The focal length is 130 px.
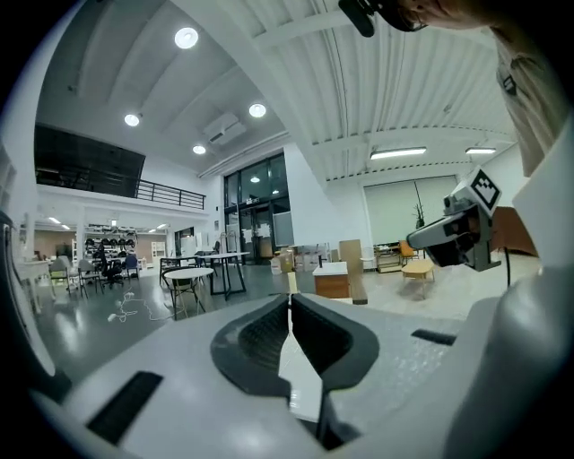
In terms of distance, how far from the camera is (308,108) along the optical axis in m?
1.493

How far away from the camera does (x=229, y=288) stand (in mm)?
2471

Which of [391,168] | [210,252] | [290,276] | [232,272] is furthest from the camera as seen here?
[210,252]

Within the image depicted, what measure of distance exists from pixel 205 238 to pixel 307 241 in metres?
5.241

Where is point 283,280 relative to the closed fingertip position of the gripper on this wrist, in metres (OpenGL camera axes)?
(-0.106, -1.231, -3.100)

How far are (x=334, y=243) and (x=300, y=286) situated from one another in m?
2.060

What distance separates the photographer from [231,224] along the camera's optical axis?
622.6cm

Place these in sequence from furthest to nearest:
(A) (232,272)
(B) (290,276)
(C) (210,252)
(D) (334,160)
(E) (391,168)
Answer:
(C) (210,252)
(A) (232,272)
(E) (391,168)
(D) (334,160)
(B) (290,276)

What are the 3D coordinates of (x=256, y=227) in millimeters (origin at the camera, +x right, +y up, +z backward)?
(-1355, 38, -5683)

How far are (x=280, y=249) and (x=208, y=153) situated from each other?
598.5cm

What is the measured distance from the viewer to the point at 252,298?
2077 millimetres

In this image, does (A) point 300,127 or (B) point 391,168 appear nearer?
(A) point 300,127

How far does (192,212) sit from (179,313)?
566.4 cm

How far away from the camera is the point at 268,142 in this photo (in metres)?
4.873

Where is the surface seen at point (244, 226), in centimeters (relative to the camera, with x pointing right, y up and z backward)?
(-196.2, 8.1, -595.8)

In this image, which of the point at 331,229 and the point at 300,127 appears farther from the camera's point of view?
the point at 331,229

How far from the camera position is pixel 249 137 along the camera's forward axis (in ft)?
17.235

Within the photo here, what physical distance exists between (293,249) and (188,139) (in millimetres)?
6773

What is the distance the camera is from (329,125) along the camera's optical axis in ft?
6.150

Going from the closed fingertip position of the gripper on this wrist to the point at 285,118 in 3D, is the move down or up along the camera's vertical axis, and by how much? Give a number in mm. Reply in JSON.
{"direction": "up", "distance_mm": 1429}

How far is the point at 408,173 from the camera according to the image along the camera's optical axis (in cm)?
325.3

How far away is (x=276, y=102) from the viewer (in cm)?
117.7

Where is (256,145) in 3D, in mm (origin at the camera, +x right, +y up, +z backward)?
(-1261, 3379, -4972)

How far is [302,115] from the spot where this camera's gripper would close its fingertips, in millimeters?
2209

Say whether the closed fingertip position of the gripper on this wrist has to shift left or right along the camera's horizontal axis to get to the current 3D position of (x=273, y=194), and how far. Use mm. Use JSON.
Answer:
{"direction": "left", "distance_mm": 611}

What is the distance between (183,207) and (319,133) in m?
6.271

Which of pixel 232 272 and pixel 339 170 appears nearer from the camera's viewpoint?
pixel 339 170
